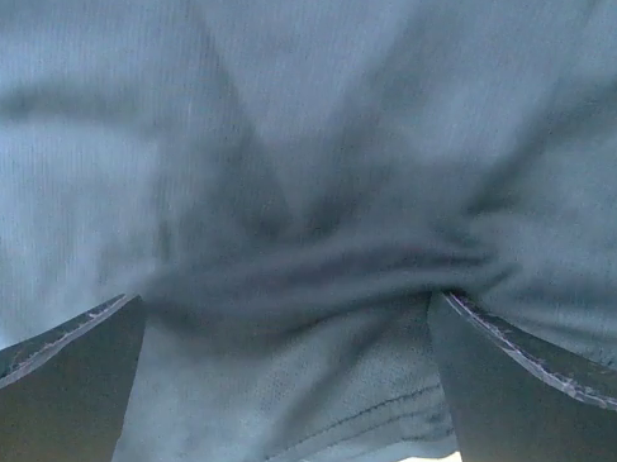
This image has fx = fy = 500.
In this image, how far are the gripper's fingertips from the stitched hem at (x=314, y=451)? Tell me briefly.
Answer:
About 0.067 m from the stitched hem at (x=314, y=451).
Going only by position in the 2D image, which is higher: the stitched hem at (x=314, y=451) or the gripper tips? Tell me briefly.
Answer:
The gripper tips are higher in the 2D image.
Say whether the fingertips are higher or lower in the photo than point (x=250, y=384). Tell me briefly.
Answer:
In the photo, the fingertips appear higher than point (x=250, y=384).
